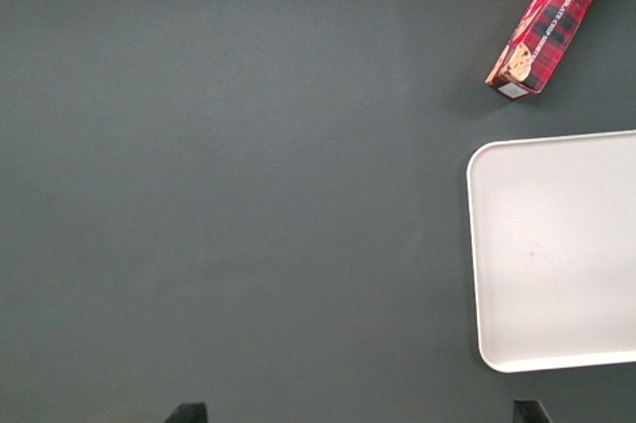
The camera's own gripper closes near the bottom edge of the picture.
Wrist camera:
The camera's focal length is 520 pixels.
Should you shift left or right to be lined up with the carton at x=563, y=11?
Right.
Along the approach vector, what's the offset from the TCP to the carton at x=563, y=11?
344 mm.
In the image, to point at the carton at x=563, y=11, up or down for the end effector?
Up.
